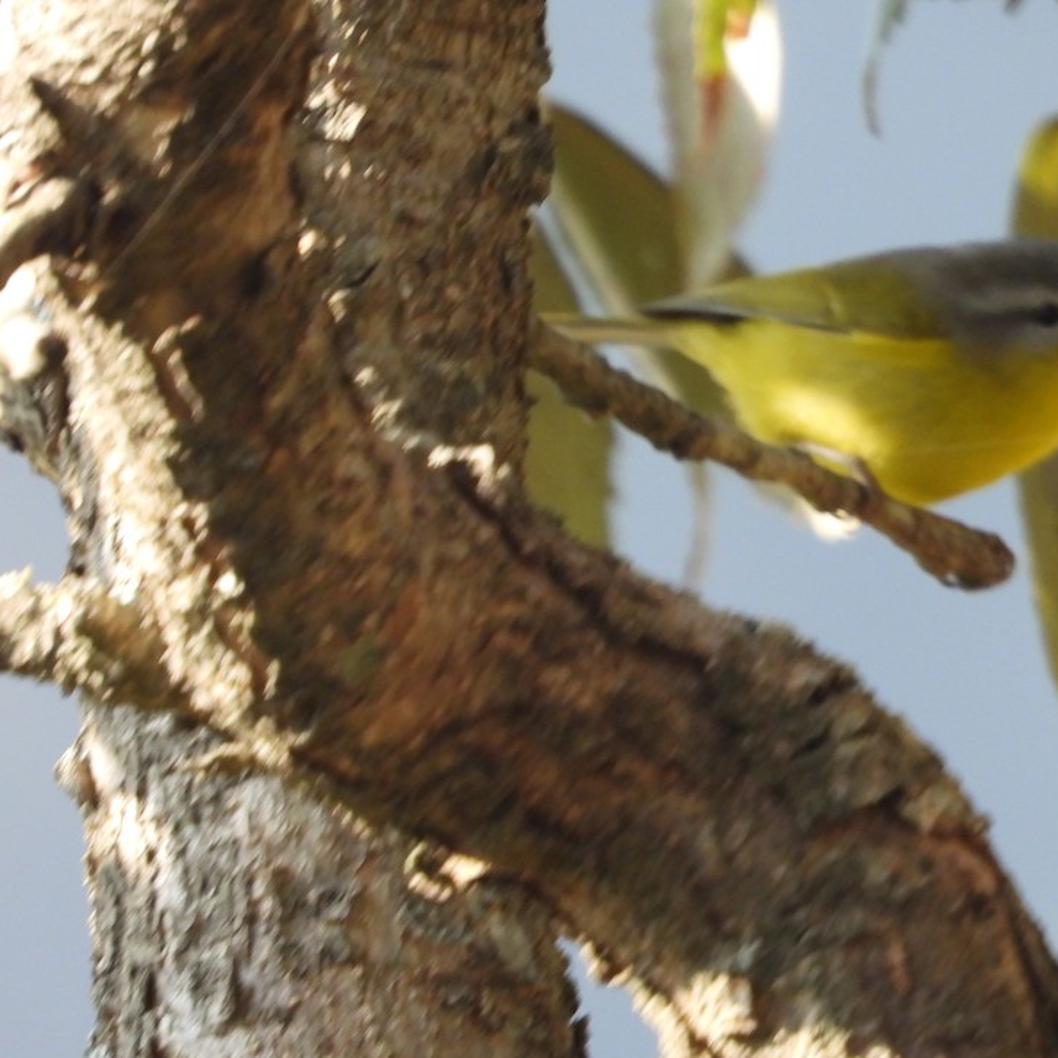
Measured in 3D, the distance from the thin twig at <769, 464> to the small yellow bird at <904, 356> is 4.3 inches.
Measured in 3D, the distance from pixel <950, 367> to pixel <651, 899> is 7.9 inches.
Measured in 3D, the distance from pixel <447, 623> to pixel <909, 873> is 2.2 inches.
From the look of it, the small yellow bird is 19.6 inches from the camera.
The estimated depth of the thin twig at <769, 464> from the camera is 15.5 inches.
Seen from the camera, pixel <950, 367> lies at a depth of 19.6 inches.
Pixel <447, 623> lies at roughly 11.8 inches from the camera.
From the lens, pixel <909, 873> is about 12.4 inches away.
